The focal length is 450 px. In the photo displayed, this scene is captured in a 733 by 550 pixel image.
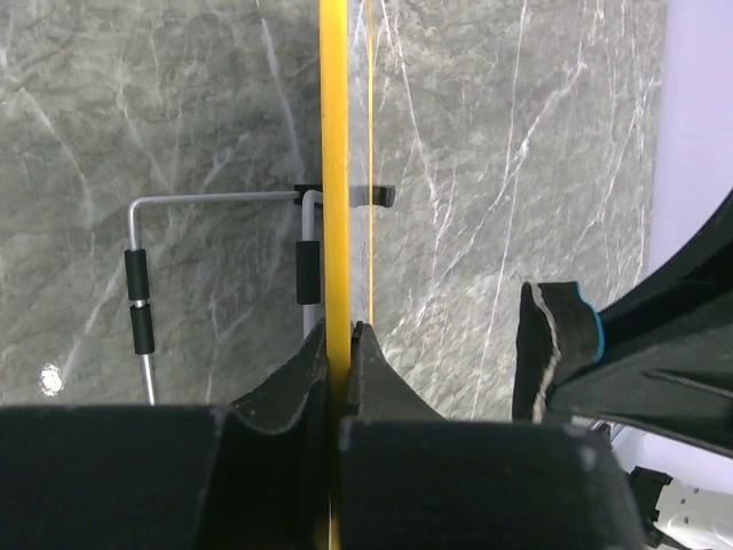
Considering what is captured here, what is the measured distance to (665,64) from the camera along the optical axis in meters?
0.645

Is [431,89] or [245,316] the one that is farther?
[431,89]

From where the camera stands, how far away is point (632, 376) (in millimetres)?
160

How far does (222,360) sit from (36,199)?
0.131m

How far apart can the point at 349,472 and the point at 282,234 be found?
268 mm

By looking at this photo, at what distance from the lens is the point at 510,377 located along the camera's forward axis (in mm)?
506

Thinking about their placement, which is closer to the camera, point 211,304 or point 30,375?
point 30,375

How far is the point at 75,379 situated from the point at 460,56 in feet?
1.169

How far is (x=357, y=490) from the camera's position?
0.030m

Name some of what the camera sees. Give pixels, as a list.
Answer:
- grey wire stand (144, 298)

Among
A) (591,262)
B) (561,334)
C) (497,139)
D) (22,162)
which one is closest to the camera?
(561,334)

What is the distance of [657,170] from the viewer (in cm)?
71.3

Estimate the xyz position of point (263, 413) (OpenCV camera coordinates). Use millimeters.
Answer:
(-17, 23, 75)

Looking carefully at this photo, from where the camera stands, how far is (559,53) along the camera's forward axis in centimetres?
46.2

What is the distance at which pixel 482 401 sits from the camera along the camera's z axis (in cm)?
47.7

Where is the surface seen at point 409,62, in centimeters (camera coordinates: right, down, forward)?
(3.3, -16.1, 33.4)

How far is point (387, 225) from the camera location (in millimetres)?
348

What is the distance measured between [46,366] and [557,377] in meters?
0.234
